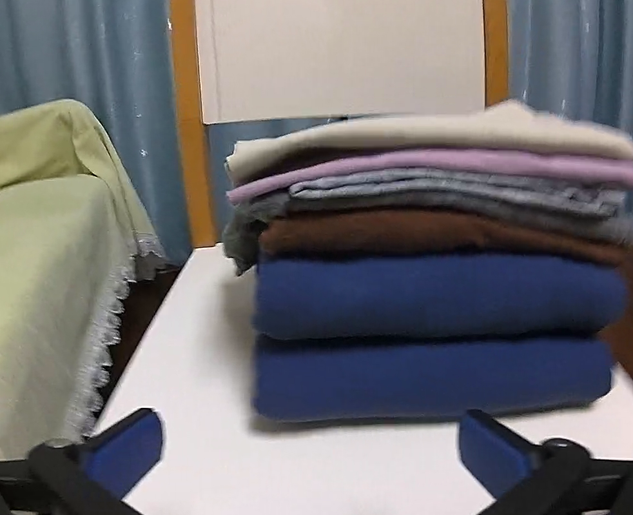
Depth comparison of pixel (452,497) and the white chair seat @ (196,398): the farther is the white chair seat @ (196,398).
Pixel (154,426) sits 12 centimetres from the camera.
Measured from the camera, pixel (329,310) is 24 centimetres away.
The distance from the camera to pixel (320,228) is 24 centimetres.
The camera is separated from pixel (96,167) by 97 centimetres.
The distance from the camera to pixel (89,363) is 63 centimetres.
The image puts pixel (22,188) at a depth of 90 centimetres.
